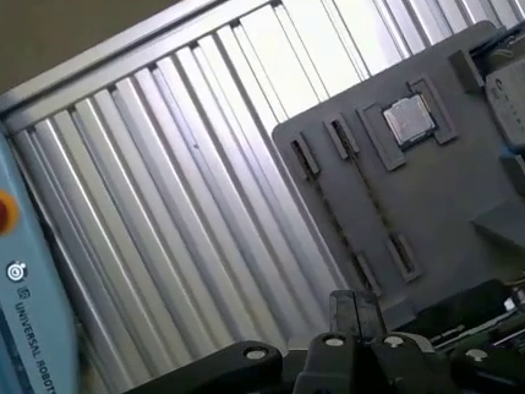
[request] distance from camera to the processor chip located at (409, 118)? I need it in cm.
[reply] Maybe 38.9 cm.
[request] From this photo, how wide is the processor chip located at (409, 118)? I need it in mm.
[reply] Something like 34 mm.
